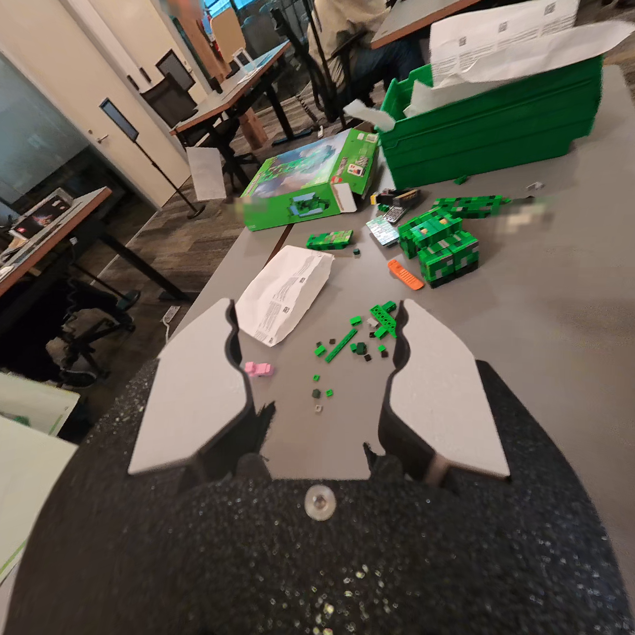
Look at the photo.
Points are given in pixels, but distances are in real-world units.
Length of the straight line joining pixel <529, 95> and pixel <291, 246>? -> They're about 423 millimetres apart.
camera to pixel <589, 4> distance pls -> Close to 2040 millimetres.
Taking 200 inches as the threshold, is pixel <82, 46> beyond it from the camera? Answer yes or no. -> no
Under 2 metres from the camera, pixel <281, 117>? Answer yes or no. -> no
